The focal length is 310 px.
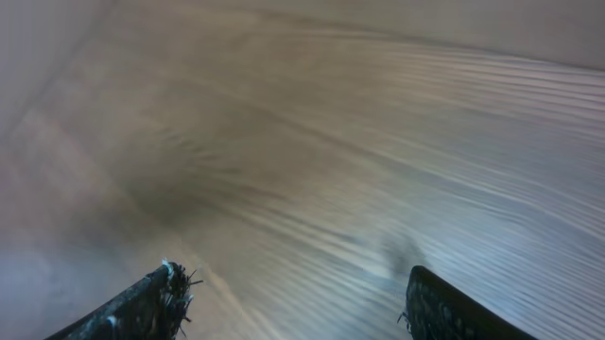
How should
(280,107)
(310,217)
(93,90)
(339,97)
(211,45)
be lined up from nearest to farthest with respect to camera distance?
(310,217) < (339,97) < (280,107) < (211,45) < (93,90)

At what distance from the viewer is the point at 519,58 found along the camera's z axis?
326mm

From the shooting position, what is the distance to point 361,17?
0.411 meters

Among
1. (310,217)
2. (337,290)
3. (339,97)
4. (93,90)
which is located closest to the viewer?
(337,290)

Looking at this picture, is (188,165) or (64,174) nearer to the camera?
(188,165)

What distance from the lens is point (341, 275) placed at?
1.008 feet

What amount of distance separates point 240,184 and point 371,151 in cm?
17.1

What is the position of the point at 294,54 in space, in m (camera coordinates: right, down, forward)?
(-0.008, -0.171, 0.458)

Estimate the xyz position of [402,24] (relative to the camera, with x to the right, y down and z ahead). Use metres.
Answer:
(0.128, -0.181, 0.382)

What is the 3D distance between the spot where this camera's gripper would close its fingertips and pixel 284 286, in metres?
0.248

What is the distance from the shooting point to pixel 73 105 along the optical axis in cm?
65.6

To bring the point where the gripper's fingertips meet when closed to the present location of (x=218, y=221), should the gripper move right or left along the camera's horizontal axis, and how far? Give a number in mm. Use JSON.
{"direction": "left", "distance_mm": 103}

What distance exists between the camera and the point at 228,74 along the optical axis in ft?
1.636

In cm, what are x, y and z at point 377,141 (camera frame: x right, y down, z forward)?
(8.9, -3.1, 35.1)

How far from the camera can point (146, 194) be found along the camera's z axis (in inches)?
18.08

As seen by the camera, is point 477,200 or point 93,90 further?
point 93,90

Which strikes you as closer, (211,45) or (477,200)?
(477,200)

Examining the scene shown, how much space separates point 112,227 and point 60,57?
0.560 m

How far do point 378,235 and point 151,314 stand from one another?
267mm

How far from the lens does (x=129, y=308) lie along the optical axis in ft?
0.215

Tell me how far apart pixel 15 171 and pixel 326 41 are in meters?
0.693

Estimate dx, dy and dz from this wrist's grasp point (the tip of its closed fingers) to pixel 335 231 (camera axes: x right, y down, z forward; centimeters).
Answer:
(3.8, 3.3, 23.3)

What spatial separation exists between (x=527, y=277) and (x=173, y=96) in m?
0.538

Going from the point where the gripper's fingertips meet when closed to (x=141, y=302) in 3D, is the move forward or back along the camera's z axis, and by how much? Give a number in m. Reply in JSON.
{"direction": "back", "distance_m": 0.026}

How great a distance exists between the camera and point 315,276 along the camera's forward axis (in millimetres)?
317

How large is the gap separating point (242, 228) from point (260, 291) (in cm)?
7.8

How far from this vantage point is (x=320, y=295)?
0.307 m
